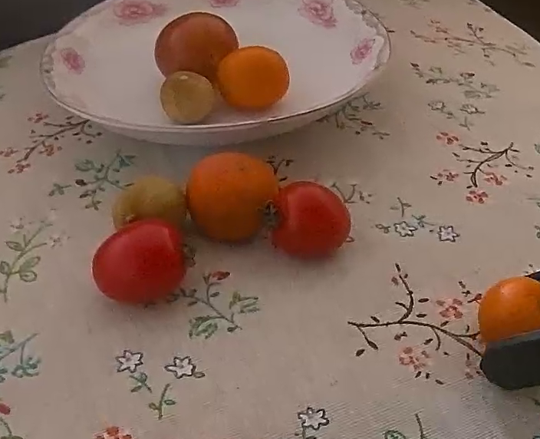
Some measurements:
Relative to the camera, the surface at 419,54 is deeper than the surface at 353,327 by 0.15 m.
The surface at 89,199 lies at roughly 0.25 m from the camera.
Of the two, the surface at 332,186 and the surface at 195,330, the farther is the surface at 332,186.
Between the surface at 415,34 and the surface at 479,176, the lens is nearest to the surface at 479,176.
The vector from the surface at 415,34 to the surface at 419,54 has a length of 0.03 m.
Going straight from the surface at 332,186 to the surface at 479,176 covers 0.07 m.
As the crow flies, the surface at 353,327 to the surface at 195,330 is 0.06 m.
